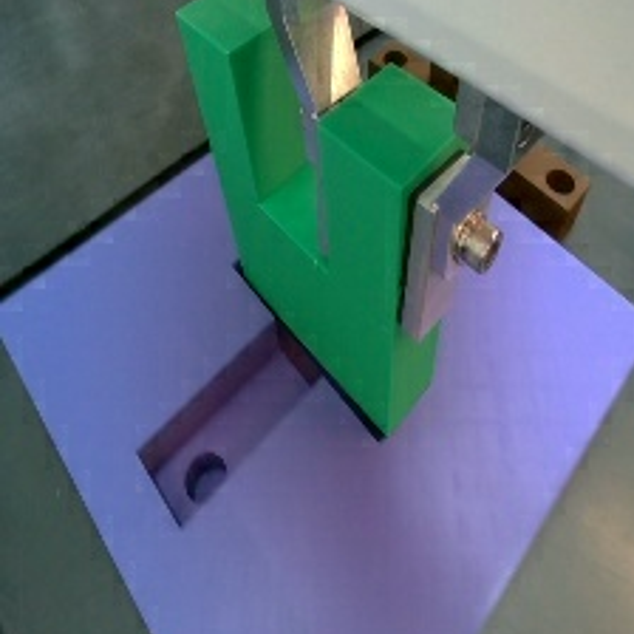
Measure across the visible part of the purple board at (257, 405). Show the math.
True span ~ 24.3 cm
Edges: (38, 278), (518, 557)
Apparent span = sqrt((518 - 38)**2 + (557 - 278)**2) = 555 px
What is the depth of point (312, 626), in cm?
15.8
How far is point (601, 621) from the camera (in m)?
0.208
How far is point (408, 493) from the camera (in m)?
0.178
